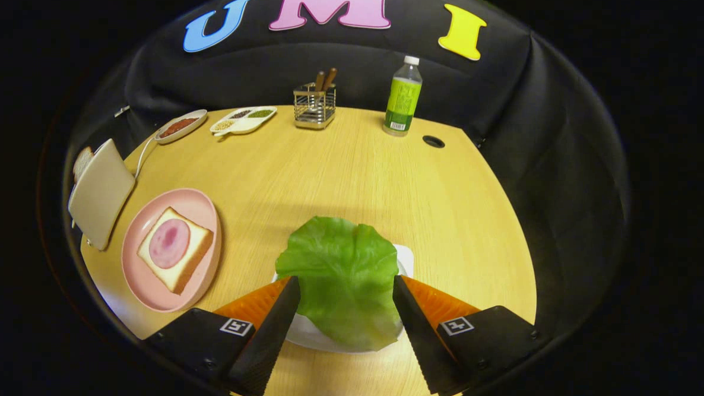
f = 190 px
How far into the scene is the spot at pixel (259, 241), counting from the camera?
(A) 11.7 cm
(B) 6.5 cm
(C) 21.2 cm
(D) 3.6 cm
C
The spot at pixel (402, 148) vs the spot at pixel (193, 206): how much deeper into the scene is the first?
(A) 10.9 cm
(B) 26.3 cm
(C) 40.9 cm
(D) 17.0 cm
D
Measure how far the spot at pixel (245, 111) and the spot at pixel (443, 156) are from each other.
(A) 55.8 cm
(B) 14.2 cm
(C) 28.1 cm
A
How far does the spot at pixel (336, 119) lie from the point of view of this shot?
(A) 45.6 cm
(B) 394.7 cm
(C) 192.2 cm
(D) 93.6 cm
A
Depth comparison between the spot at pixel (245, 111) and the spot at pixel (443, 156): which is farther?
(A) the spot at pixel (443, 156)
(B) the spot at pixel (245, 111)
B
what depth is the spot at pixel (407, 215) at
(A) 26.1 cm
(B) 41.8 cm
(C) 107.3 cm
(D) 67.0 cm
A
Distance between the spot at pixel (193, 206) and the spot at pixel (402, 148) please
(A) 25.1 cm
(B) 15.9 cm
(C) 63.0 cm
(D) 39.8 cm
D
